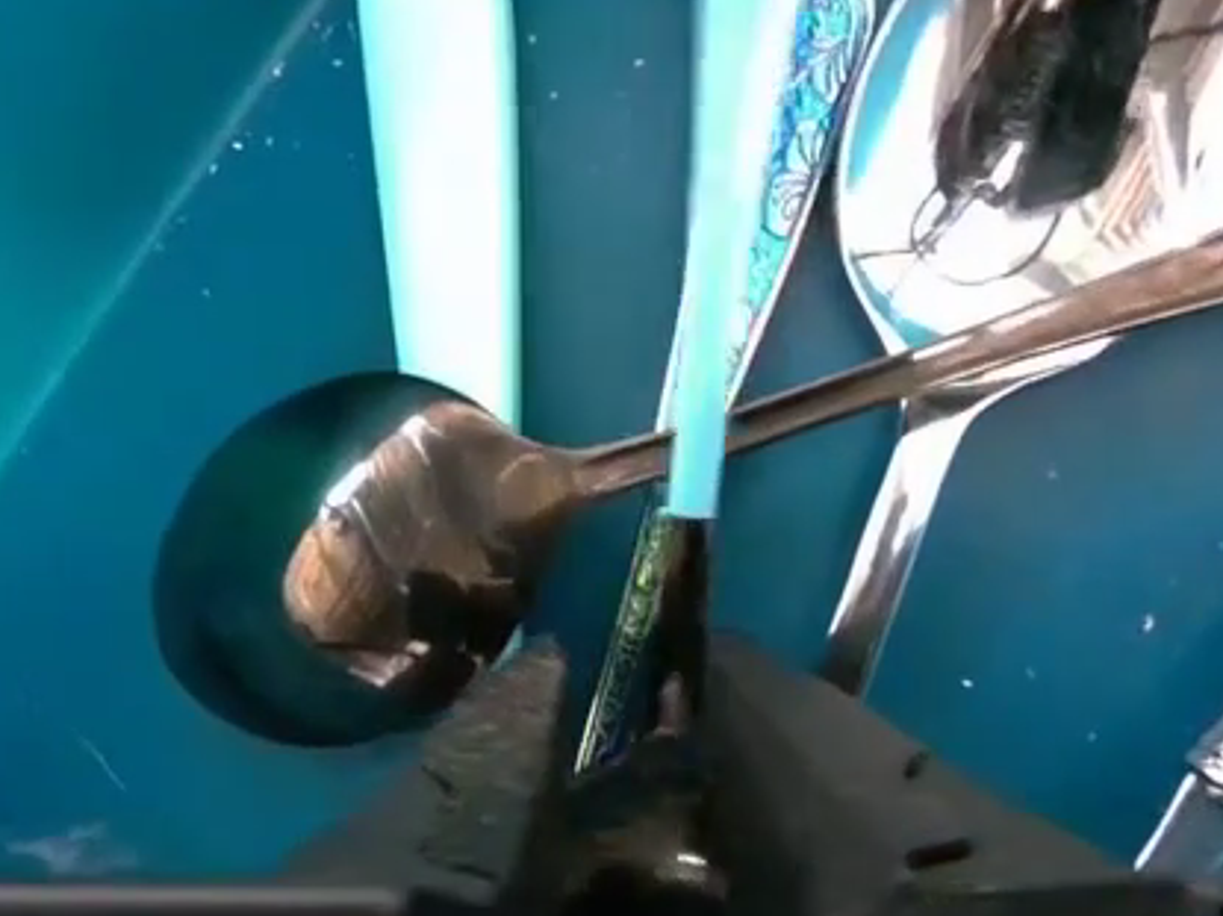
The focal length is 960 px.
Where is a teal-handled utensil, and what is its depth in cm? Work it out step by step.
Location: (434, 10)
Opposite edges: (380, 200), (518, 188)
Span in the image = sqrt((518 - 380)^2 + (200 - 188)^2) = 139 px
Physical span: about 1.8 cm
Distance from the camera = focal length * physical span / span in the image = 960 * 1.8 / 139 = 12.4 cm
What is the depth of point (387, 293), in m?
0.134
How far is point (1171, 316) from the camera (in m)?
0.107
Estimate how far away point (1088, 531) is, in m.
0.111
